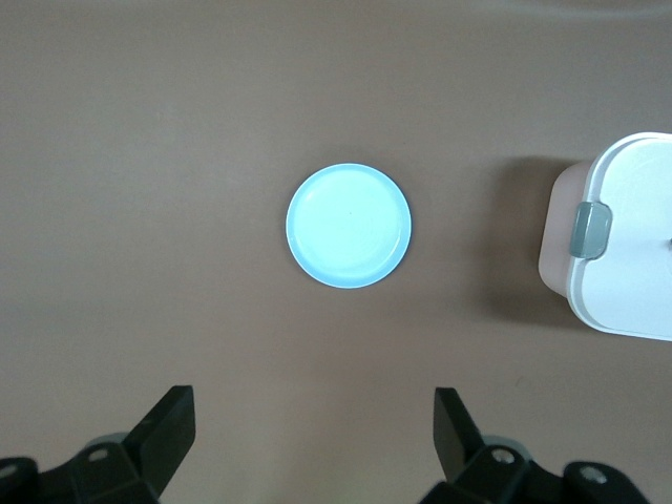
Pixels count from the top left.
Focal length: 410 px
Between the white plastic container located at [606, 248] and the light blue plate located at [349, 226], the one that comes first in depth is the white plastic container.
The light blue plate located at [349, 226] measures 184mm across.
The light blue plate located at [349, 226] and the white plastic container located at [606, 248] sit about 333mm from each other.
